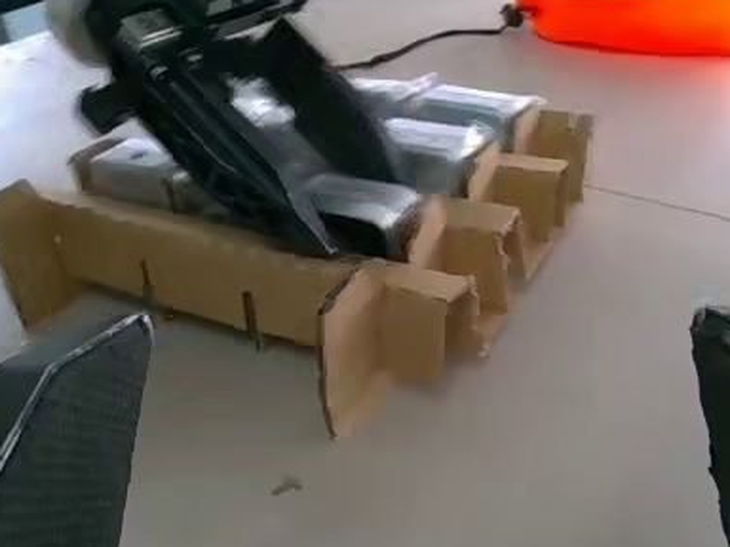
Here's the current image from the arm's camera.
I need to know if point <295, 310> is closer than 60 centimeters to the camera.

Yes.

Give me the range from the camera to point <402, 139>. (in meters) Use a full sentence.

Point <402, 139> sits 0.271 meters from the camera.

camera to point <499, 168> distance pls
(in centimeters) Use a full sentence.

The z-distance from the camera to point <499, 168> is 27.3 centimeters.

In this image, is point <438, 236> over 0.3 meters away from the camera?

No.

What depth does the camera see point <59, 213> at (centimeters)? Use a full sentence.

From the lens, point <59, 213> is about 26.3 centimeters away.

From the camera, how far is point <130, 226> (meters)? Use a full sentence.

Seen from the camera, point <130, 226> lies at a depth of 0.251 meters.

